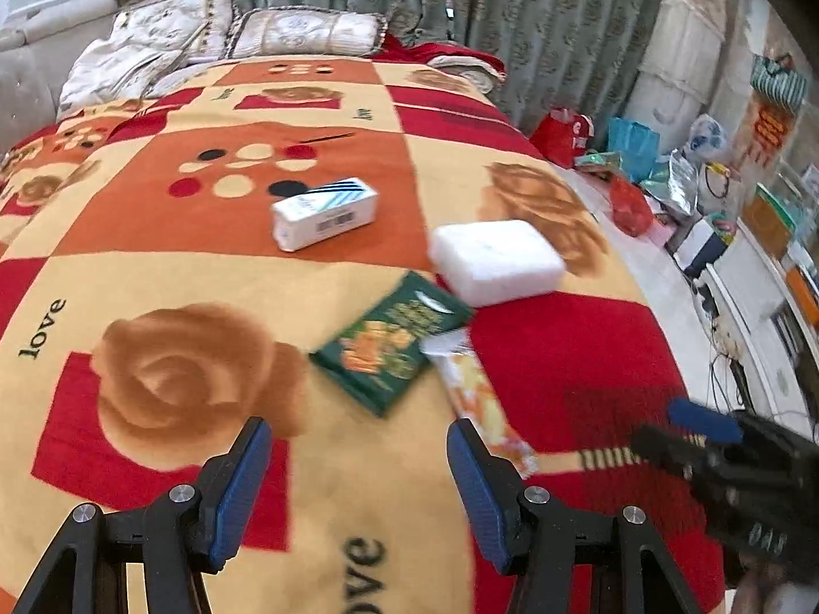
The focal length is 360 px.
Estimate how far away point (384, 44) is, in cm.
109.0
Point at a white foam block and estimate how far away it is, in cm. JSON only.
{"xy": [489, 261], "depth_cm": 20.5}
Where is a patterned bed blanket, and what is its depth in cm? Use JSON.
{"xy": [121, 308], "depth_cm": 19.9}
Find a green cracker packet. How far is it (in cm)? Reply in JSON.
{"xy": [374, 357], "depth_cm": 18.2}
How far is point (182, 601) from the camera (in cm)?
4.5
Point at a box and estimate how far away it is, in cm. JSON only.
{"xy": [332, 209], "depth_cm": 22.9}
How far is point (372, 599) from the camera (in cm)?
12.1
